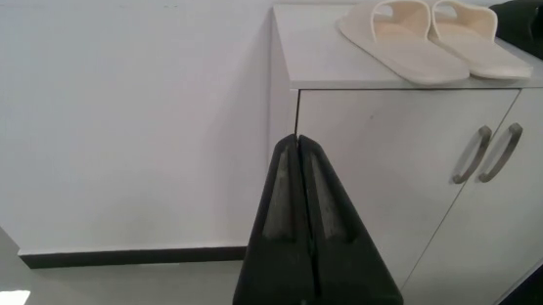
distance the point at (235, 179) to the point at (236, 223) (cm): 13.5
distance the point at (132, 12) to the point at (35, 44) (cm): 14.1
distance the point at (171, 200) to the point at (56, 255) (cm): 33.9
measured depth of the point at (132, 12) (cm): 39.7
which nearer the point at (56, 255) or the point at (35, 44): point at (35, 44)
